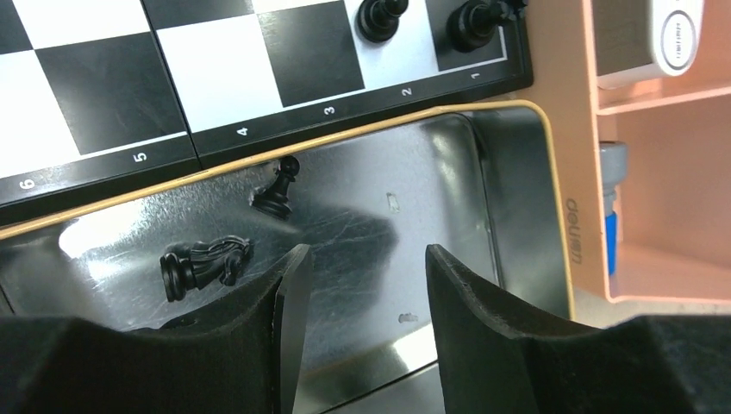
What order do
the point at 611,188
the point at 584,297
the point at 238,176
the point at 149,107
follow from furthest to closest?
the point at 584,297
the point at 611,188
the point at 238,176
the point at 149,107

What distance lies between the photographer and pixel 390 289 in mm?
170

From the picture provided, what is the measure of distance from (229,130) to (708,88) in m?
0.17

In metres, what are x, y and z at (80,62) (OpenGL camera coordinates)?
(-0.088, 0.045, -0.112)

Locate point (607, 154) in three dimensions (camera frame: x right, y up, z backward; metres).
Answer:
(0.101, 0.025, -0.159)

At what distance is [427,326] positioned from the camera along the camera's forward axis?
0.18m

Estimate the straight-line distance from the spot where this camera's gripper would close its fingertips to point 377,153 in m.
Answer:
0.04

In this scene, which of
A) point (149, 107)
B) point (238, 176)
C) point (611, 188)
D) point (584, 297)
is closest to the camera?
point (149, 107)

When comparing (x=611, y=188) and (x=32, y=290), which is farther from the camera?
(x=611, y=188)

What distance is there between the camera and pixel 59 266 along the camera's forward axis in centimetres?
12.8

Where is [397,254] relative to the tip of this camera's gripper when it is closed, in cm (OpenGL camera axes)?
(1.3, -0.3, -1.9)

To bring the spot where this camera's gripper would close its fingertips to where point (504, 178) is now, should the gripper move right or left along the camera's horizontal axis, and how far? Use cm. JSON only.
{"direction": "right", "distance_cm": 5.9}

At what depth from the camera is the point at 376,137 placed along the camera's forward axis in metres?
0.16

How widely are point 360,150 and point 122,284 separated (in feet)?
0.34

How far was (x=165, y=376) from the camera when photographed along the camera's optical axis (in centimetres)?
5.0

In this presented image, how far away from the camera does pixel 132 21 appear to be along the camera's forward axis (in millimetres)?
114

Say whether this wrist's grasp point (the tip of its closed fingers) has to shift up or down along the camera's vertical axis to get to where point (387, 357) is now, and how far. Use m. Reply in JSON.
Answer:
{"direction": "down", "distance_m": 0.052}

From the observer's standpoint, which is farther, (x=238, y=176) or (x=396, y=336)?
(x=396, y=336)

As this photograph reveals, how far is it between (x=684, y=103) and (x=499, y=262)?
10.7cm

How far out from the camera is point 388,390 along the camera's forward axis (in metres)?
0.17

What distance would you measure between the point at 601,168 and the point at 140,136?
0.18 meters

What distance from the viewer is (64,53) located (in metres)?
0.11

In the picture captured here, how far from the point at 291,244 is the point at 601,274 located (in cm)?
13.2

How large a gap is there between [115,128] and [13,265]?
0.06 meters

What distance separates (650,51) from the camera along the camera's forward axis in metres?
0.13

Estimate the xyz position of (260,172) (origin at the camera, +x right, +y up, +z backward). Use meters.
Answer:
(-0.043, 0.016, -0.145)
